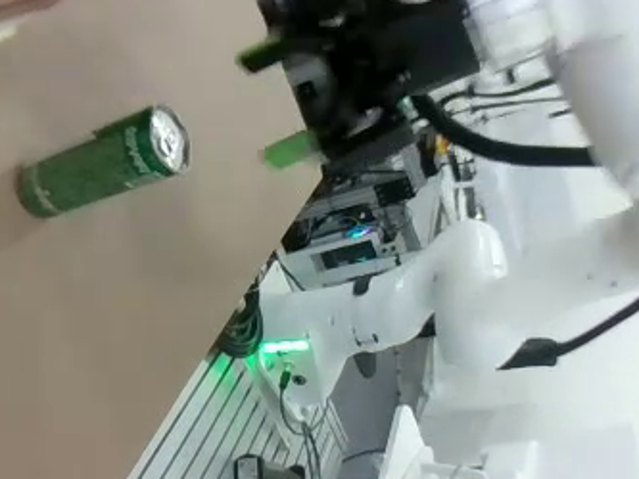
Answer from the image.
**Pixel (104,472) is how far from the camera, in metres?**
0.519 m

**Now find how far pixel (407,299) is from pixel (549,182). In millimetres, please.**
2143 mm

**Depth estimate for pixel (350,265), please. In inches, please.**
124.6 in

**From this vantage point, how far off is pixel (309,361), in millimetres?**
1072 mm

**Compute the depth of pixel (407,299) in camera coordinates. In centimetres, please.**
101.8 cm

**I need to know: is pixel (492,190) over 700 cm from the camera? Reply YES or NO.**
NO

